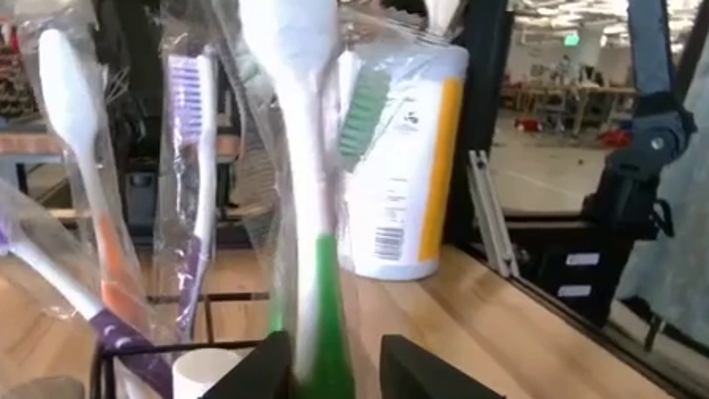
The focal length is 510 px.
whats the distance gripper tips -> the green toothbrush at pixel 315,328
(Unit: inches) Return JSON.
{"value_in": 0.5}
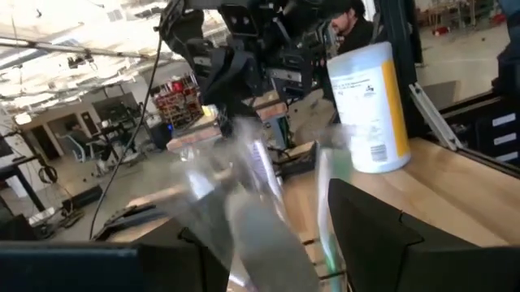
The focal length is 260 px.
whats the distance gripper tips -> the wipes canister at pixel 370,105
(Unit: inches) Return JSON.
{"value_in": 14.8}
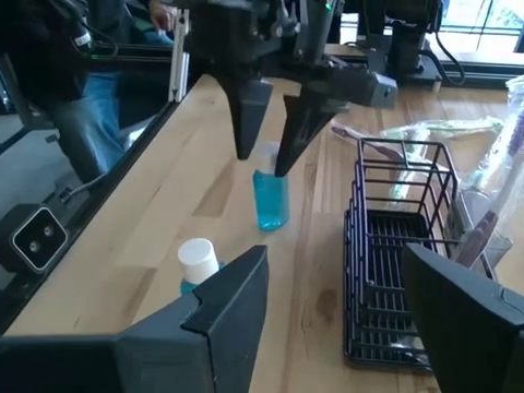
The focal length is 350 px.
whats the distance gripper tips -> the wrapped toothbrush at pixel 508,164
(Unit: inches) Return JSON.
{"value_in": 4.5}
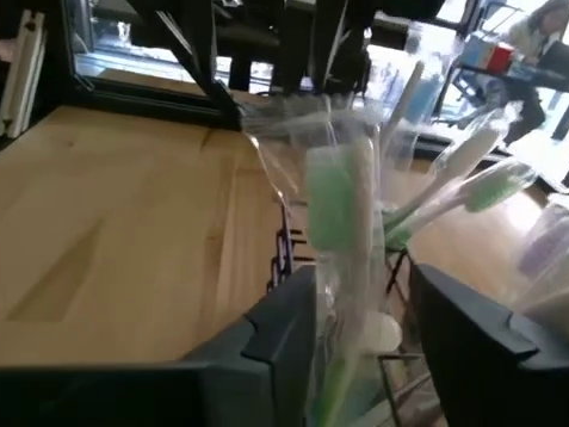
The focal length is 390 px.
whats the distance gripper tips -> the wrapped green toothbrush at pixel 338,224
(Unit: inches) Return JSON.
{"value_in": 0.7}
